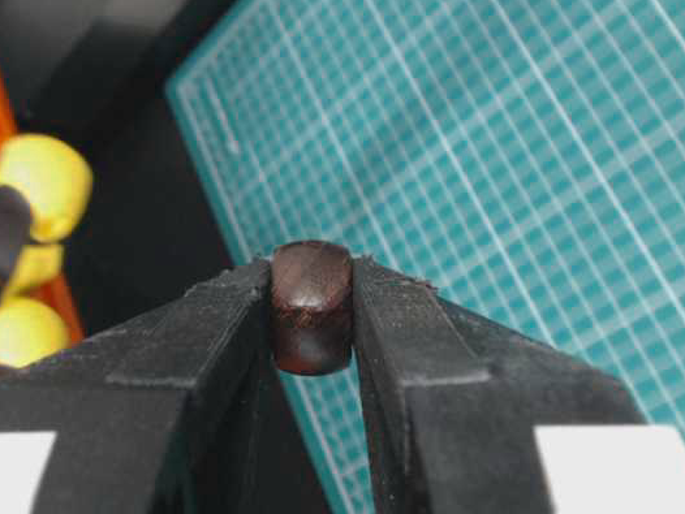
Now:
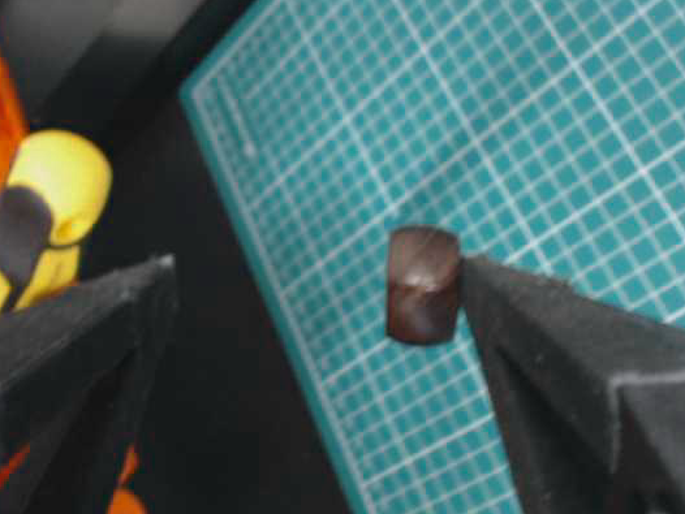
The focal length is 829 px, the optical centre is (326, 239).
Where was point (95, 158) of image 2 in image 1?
[74, 160]
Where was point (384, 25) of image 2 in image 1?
[360, 27]
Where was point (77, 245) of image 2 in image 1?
[57, 242]
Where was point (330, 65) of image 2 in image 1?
[308, 65]
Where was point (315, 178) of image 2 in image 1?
[295, 177]
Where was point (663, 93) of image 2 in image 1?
[618, 97]
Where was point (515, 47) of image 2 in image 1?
[481, 51]
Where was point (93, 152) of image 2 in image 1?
[72, 155]
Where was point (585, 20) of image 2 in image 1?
[546, 25]
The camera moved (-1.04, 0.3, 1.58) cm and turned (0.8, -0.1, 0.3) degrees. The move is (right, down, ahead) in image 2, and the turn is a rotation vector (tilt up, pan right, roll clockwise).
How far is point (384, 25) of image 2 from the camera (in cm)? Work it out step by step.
Same point in image 1: (360, 27)
Lens distortion: small
Corrected for the turn = (360, 27) rotated by (-0.8, 0.1, -0.3) degrees = (360, 39)
Shift in x = 360 - 384 = -24 px
Pixels from centre = 360 - 326 = 34 px
Depth = (focal length * move right - pixels from centre * move ahead) / shift = (829 * (-1.04) - 34 * 1.58) / (-24) = (-862.16 - 53.72) / (-24) = -915.88 / (-24) = 38.2 cm
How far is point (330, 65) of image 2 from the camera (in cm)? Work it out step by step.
Same point in image 1: (308, 65)
Lens distortion: small
Corrected for the turn = (308, 65) rotated by (-0.8, 0.1, -0.3) degrees = (309, 77)
Shift in x = 309 - 330 = -21 px
Pixels from centre = 309 - 326 = -17 px
Depth = (focal length * move right - pixels from centre * move ahead) / shift = (829 * (-1.04) - (-17) * 1.58) / (-21) = (-862.16 - (-26.86)) / (-21) = -835.3 / (-21) = 39.8 cm
